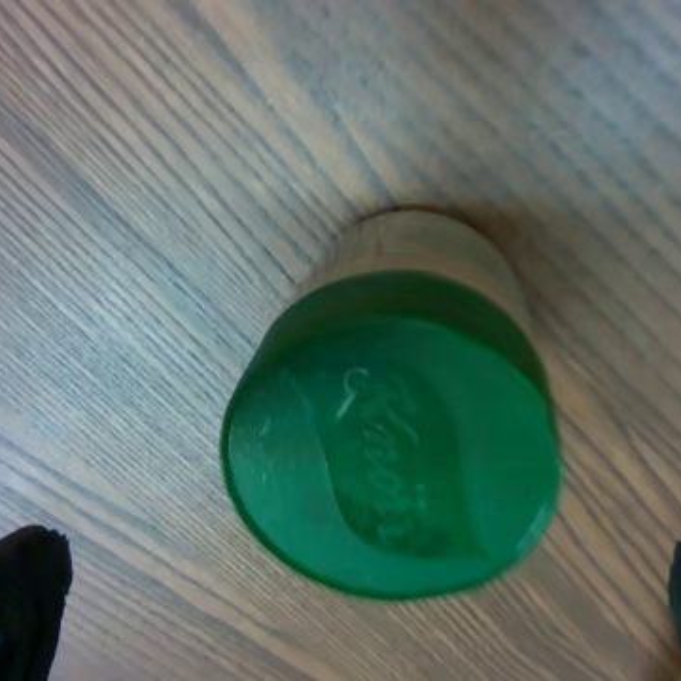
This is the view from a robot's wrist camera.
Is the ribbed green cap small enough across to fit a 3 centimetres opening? no
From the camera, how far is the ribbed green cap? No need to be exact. 11 centimetres
